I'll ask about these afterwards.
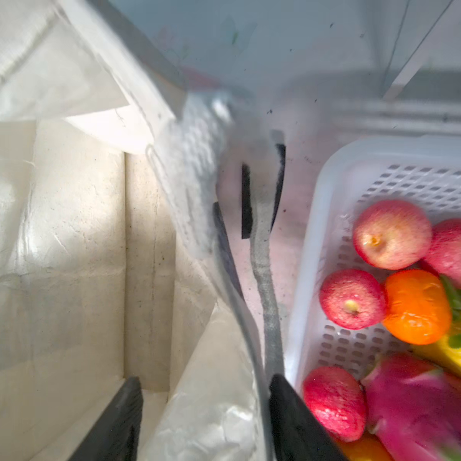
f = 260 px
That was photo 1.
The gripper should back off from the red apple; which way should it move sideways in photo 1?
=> left
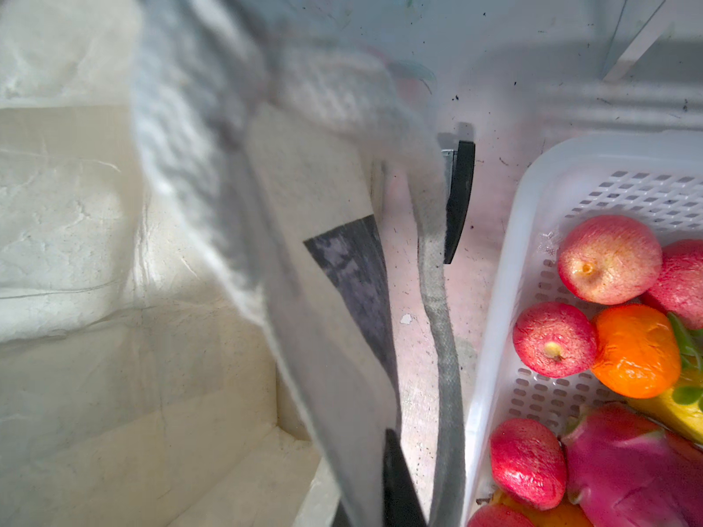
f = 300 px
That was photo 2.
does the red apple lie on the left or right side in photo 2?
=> right
